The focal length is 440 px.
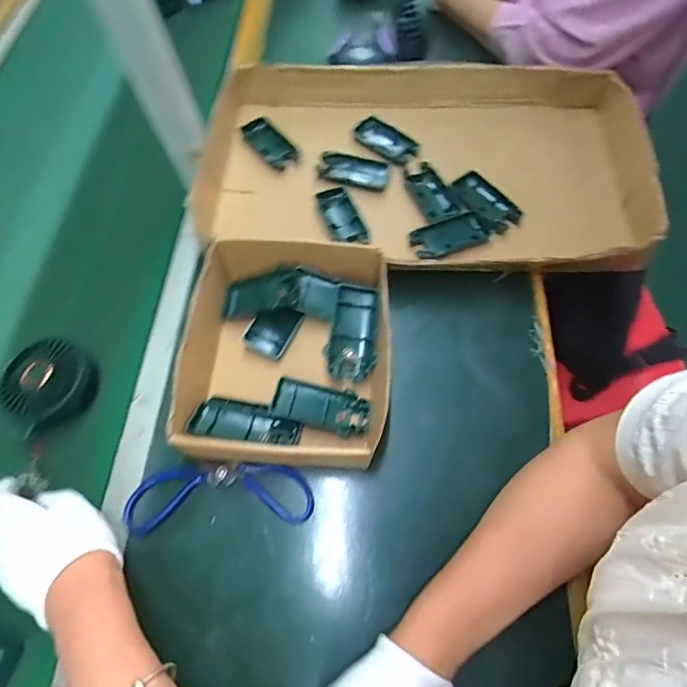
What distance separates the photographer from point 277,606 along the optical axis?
1.241 feet

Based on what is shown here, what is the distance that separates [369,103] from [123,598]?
66.0 cm

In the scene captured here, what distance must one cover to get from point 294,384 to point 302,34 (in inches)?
30.39

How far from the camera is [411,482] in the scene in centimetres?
40.5

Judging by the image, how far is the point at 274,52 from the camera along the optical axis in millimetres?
938

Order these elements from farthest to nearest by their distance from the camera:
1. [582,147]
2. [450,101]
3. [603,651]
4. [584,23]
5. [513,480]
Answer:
1. [582,147]
2. [450,101]
3. [584,23]
4. [513,480]
5. [603,651]

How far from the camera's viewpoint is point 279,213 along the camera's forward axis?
1.814 ft

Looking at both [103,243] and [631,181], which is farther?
[631,181]

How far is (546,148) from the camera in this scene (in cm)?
72.0

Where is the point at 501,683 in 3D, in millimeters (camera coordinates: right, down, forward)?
(122, 263, 340)

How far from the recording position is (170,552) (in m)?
0.397

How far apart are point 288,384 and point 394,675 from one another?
24.4 centimetres

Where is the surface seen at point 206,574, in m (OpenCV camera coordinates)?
(-0.121, 0.205, 0.390)

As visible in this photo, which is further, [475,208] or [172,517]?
[475,208]

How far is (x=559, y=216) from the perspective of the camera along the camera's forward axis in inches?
34.95

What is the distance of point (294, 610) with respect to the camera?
37.6 centimetres

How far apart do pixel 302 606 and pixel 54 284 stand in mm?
478

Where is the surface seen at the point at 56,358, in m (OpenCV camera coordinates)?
(-0.290, 0.015, 0.444)

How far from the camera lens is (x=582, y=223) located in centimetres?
89.1

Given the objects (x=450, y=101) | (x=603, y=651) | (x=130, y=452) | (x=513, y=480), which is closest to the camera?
(x=603, y=651)

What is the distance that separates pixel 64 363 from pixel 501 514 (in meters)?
0.440

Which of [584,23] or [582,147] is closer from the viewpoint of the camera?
[584,23]

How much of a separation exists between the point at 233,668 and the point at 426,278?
0.421 meters
